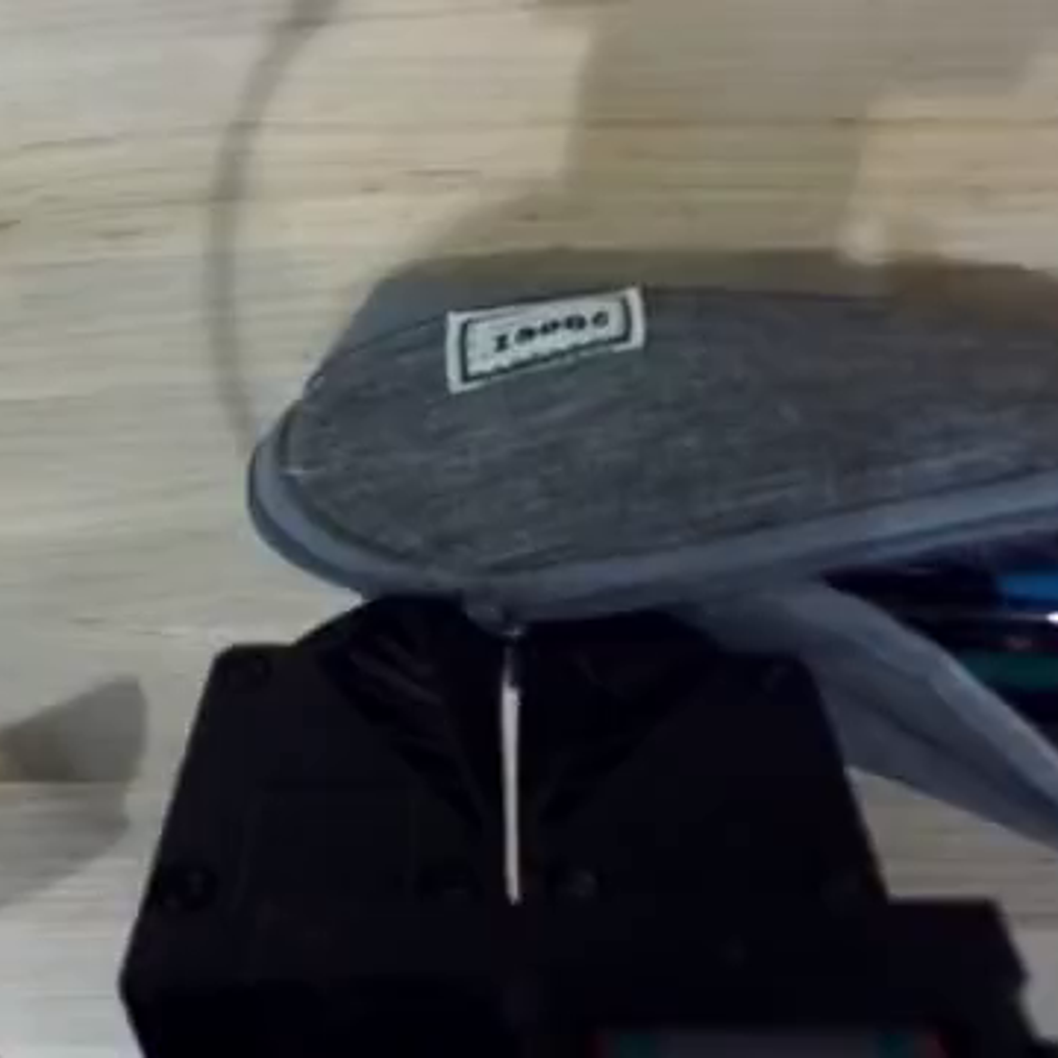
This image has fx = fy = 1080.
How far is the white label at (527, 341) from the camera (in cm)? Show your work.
Real span ≈ 3.9 cm
Opposite edges: (449, 353), (644, 325)
Apparent span = √((644 - 449)² + (353 - 325)²) = 197 px
Distance = focal length · real span / apparent span = 1080 · 3.9 / 197 = 21.4 cm
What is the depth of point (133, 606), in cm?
27.2
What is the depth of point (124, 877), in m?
0.300
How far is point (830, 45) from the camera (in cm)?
21.7
